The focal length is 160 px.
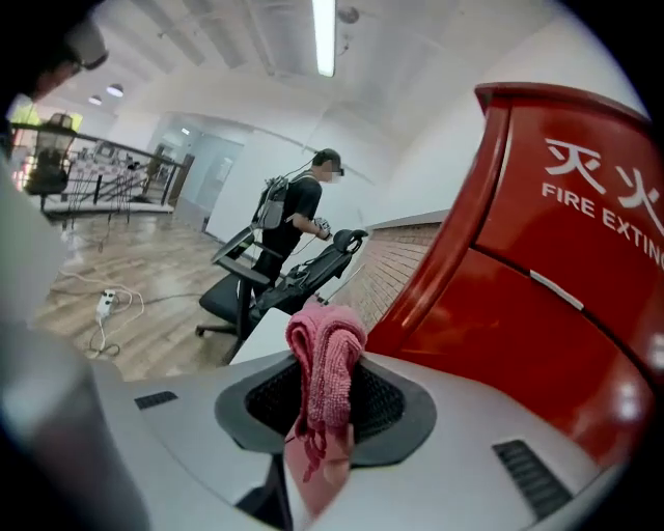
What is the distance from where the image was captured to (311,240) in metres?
2.415

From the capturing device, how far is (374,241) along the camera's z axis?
2.052m

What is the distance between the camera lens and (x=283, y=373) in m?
0.074

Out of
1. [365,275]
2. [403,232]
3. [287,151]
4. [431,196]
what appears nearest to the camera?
[431,196]

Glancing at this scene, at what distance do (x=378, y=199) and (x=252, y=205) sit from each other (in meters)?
2.073

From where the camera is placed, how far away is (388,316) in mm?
108

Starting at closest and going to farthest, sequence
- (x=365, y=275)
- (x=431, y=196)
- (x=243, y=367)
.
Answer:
(x=243, y=367) → (x=431, y=196) → (x=365, y=275)

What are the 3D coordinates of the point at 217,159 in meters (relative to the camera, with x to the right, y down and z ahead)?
(-2.022, -2.074, 2.143)

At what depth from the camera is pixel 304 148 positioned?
2.140 m

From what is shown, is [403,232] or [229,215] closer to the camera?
[403,232]

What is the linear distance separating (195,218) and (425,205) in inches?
140.31

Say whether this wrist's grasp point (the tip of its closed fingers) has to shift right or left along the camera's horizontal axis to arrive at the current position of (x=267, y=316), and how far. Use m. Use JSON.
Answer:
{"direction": "left", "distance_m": 0.164}

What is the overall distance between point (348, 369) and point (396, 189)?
2.018 m

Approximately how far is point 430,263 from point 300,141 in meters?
2.966

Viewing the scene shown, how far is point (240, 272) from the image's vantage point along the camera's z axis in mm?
619

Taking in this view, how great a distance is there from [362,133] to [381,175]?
2.651 ft

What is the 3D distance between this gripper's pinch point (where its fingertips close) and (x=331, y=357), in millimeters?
31

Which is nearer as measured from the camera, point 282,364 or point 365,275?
point 282,364

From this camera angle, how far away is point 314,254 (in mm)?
2511

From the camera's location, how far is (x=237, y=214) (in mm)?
2377

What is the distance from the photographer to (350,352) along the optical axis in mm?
81

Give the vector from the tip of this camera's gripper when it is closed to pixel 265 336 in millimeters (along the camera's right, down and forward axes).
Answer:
(-143, 101, 239)

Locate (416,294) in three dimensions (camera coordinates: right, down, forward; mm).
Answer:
(61, 15, 99)

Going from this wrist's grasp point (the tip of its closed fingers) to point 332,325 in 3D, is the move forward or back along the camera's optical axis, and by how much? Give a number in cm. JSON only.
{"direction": "back", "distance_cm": 2.1}

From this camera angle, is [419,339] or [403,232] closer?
[419,339]

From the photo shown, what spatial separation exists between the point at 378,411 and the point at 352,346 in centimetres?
3.9

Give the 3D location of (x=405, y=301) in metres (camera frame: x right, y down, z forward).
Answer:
(0.054, 0.020, 0.103)
